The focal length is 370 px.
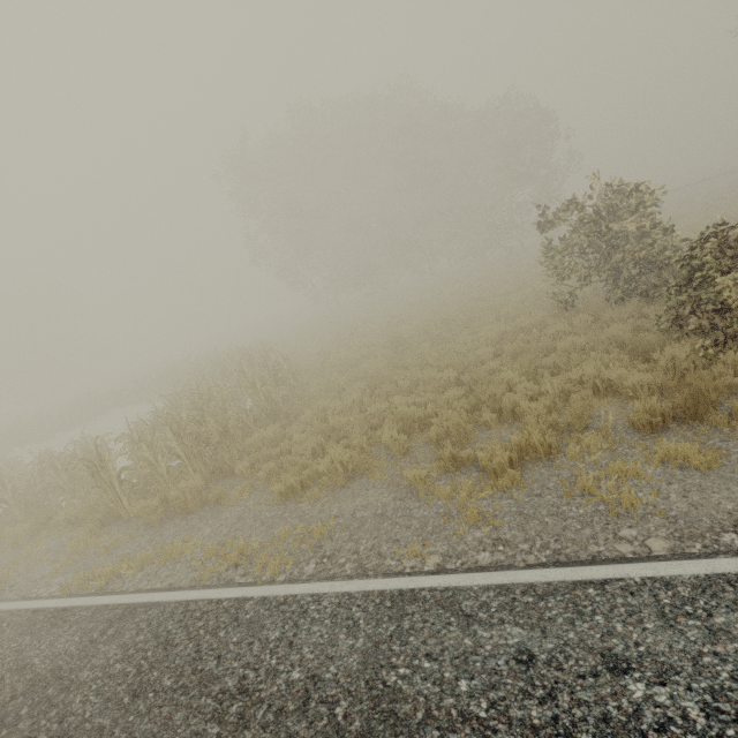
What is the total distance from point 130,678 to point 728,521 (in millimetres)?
6574

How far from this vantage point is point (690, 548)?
3.60m

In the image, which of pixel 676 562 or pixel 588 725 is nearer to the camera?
pixel 588 725

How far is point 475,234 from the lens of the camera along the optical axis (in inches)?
1273

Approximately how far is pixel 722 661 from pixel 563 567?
1242mm

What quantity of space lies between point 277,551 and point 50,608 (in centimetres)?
386

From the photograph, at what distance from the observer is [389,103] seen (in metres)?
31.7

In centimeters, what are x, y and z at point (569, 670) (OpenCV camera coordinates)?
(154, 232, 284)

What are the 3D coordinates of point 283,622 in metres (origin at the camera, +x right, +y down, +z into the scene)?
(-0.97, 2.86, 4.16)

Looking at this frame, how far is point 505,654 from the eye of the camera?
10.2 feet

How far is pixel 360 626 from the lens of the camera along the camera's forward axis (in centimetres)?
379

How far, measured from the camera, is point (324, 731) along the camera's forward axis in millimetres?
2977

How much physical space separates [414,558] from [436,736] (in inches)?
75.9

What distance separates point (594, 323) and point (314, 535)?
939cm

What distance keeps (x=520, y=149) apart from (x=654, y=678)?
1335 inches

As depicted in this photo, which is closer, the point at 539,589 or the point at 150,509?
the point at 539,589

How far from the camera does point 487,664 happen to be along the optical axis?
306 cm

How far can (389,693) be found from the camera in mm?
3094

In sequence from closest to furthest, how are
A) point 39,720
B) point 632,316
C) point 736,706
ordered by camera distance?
point 736,706 → point 39,720 → point 632,316

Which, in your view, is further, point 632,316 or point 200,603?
point 632,316

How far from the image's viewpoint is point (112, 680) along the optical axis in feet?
13.5

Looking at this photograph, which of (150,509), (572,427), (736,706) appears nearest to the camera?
(736,706)

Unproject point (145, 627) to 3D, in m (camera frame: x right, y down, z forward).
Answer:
(-2.89, 3.35, 4.78)
